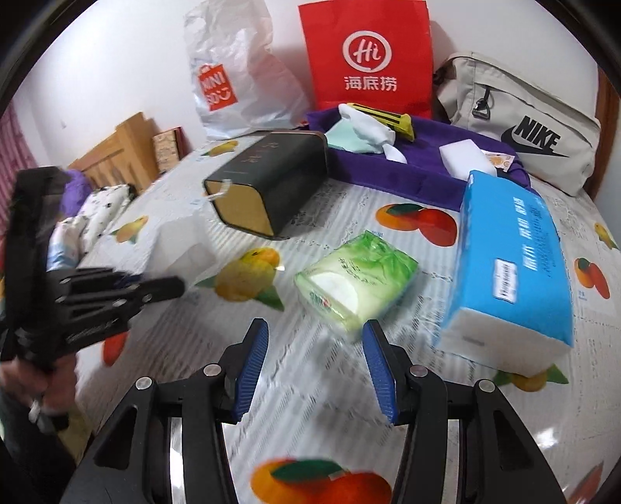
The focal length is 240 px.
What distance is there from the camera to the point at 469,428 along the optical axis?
5.2cm

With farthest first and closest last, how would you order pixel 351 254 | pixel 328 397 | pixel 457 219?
pixel 457 219
pixel 351 254
pixel 328 397

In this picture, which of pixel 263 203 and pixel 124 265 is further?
pixel 124 265

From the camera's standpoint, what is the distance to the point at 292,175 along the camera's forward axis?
210 mm

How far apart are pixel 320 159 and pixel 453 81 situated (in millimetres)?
320

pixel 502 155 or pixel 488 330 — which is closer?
pixel 488 330

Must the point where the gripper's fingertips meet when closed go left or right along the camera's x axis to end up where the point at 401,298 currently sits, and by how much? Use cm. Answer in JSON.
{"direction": "right", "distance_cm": 6.2}

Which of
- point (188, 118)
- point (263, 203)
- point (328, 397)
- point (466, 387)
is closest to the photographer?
point (466, 387)

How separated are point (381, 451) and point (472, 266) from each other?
11.6cm

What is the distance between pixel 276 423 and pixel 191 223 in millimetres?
163

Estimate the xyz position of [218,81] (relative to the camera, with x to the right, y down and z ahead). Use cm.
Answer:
(-18.1, -33.8, 32.0)

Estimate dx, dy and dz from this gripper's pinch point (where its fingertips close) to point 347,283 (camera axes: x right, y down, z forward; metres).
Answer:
(0.019, -0.024, 0.020)

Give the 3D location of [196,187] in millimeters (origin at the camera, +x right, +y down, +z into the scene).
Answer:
(-188, -121, 328)

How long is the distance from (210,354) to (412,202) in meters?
0.238

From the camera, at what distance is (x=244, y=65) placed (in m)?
0.291

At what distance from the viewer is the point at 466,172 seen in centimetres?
20.8

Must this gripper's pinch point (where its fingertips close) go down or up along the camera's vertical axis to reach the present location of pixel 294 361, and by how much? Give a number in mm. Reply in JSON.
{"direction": "down", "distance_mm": 27}

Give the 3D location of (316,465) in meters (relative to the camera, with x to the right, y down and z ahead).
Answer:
(0.001, 0.115, 0.101)

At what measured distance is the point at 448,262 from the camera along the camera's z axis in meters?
0.182

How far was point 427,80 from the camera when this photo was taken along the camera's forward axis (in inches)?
11.33

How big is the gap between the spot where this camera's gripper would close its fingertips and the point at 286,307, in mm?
51

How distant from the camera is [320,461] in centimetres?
10.2

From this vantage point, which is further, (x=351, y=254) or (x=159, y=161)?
(x=159, y=161)

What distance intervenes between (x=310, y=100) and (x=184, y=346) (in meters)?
0.494

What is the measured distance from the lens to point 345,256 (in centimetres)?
16.5

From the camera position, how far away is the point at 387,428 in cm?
11.0

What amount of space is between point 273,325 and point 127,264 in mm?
222
